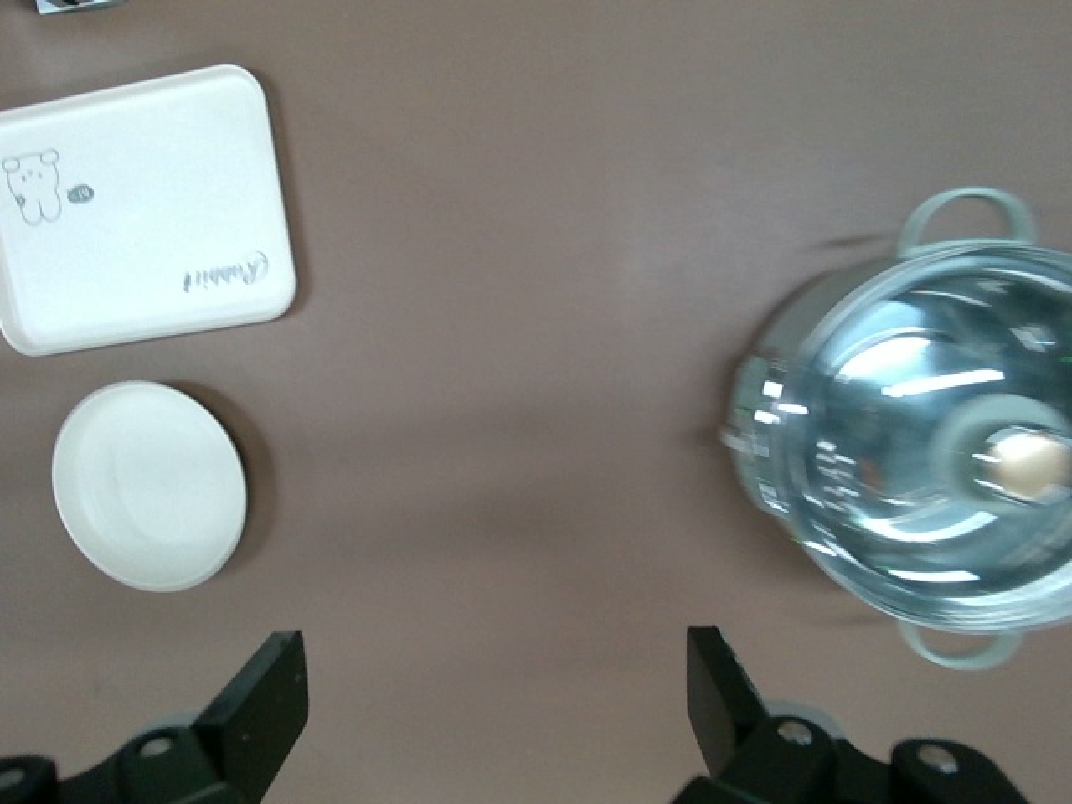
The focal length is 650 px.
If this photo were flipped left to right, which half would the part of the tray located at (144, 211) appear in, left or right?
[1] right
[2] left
[1]
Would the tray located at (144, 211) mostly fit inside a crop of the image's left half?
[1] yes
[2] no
[1]
